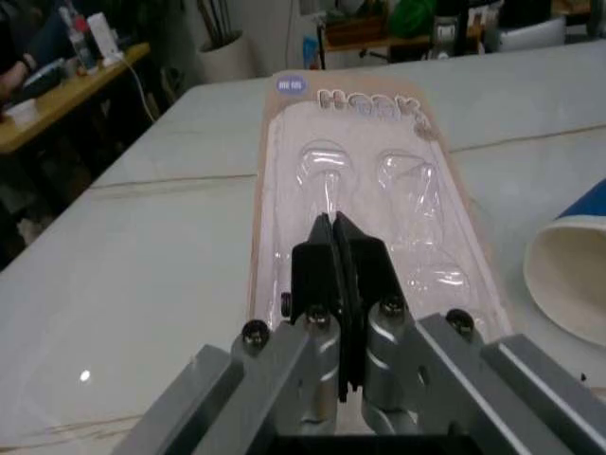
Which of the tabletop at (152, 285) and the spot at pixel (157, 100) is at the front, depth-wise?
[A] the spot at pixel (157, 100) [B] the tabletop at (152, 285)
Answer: B
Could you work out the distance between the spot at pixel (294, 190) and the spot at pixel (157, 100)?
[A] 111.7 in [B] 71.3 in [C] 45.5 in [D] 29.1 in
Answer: B
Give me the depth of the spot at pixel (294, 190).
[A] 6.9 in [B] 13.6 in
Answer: A
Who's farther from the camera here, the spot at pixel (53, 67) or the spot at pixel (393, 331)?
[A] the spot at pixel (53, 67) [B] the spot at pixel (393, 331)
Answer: A
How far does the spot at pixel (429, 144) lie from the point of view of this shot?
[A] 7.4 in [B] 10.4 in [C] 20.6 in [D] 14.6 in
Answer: A
